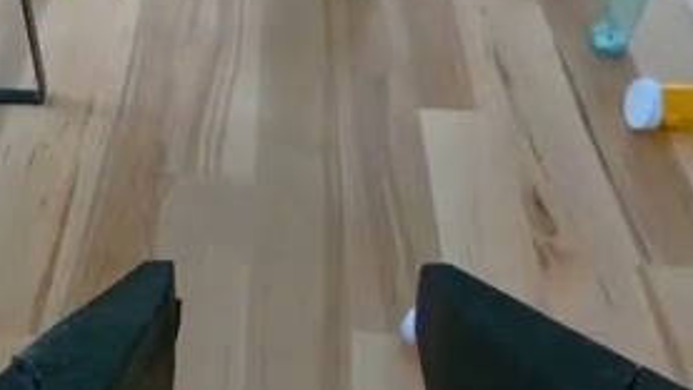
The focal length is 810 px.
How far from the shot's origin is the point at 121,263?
35.6 cm

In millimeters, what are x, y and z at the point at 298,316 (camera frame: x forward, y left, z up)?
(349, 21, -52)

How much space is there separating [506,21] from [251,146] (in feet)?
0.628

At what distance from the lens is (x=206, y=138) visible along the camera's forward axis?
414 mm

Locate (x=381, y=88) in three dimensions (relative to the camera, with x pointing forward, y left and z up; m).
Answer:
(0.454, -0.018, 0.059)

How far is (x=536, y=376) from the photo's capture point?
78 millimetres

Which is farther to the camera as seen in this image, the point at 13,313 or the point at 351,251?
the point at 351,251

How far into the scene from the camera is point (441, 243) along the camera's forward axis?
0.383 metres

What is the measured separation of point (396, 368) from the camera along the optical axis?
337 mm

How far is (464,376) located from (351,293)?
0.875 feet

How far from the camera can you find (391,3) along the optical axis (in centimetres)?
51.0

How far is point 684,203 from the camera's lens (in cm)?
41.7

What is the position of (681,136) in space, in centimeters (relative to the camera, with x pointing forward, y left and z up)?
(45.0, -17.4, 3.1)

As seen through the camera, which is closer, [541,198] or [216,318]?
[216,318]

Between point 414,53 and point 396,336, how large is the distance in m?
0.193

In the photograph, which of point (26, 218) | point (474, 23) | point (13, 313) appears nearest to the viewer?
point (13, 313)

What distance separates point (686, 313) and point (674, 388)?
0.319 meters

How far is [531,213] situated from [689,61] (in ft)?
0.551

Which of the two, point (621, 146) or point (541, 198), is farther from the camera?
point (621, 146)

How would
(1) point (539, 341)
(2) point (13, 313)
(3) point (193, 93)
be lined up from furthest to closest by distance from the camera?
(3) point (193, 93), (2) point (13, 313), (1) point (539, 341)

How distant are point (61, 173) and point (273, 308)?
13.0 cm

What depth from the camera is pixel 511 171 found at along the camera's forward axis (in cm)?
42.0

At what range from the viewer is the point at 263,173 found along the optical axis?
0.402 meters
